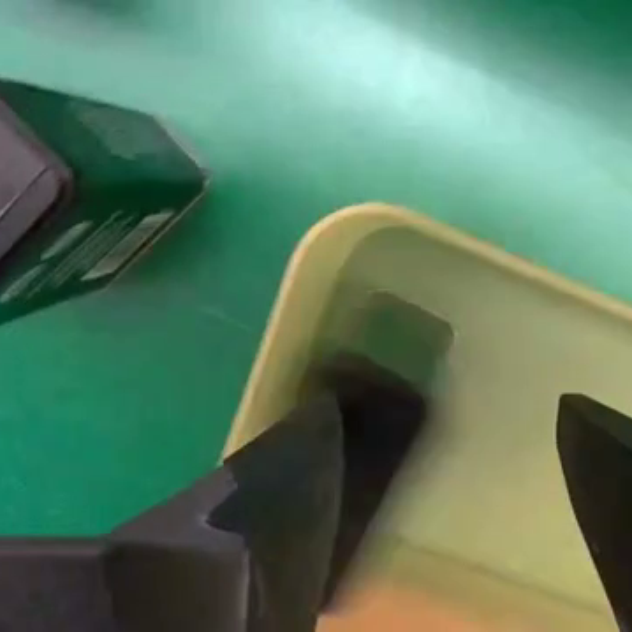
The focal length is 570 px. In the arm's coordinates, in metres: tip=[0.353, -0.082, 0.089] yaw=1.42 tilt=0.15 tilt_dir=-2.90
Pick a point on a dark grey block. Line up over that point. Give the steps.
Dark grey block: at (391, 358)
Spot straight below the gripper: (445, 312)
Gap right in the image ≈ -0.019 m
Gap up in the image ≈ -0.016 m
Image right, in the arm's axes = (cos(yaw), sin(yaw)) = (cos(1.42), sin(1.42)) = (0.150, 0.989)
Image up, in the arm's axes = (-sin(yaw), cos(yaw)) = (-0.989, 0.150)
Move = gap right × image right + gap up × image up = -0.019 × (0.150, 0.989) + (-0.016) × (-0.989, 0.150) = (0.013, -0.021) m
Target = tip + move = (0.353, -0.082) + (0.013, -0.021) = (0.366, -0.103) m
Distance to move = √(0.013² + (-0.021)²) = 0.025 m
Lined up already (within 0.02 m)? 0.025 ≥ 0.02, so no
